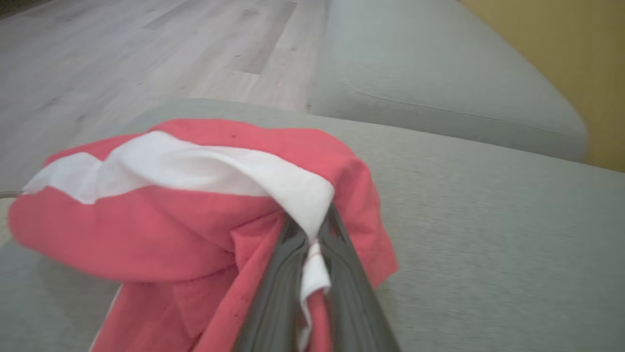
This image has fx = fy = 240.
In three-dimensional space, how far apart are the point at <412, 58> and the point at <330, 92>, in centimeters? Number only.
17.9

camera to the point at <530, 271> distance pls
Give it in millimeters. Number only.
177

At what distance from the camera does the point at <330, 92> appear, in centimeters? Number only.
45.9

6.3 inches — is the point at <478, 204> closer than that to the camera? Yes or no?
No.

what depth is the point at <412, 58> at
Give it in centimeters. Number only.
46.6

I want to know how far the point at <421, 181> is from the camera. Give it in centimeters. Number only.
23.2

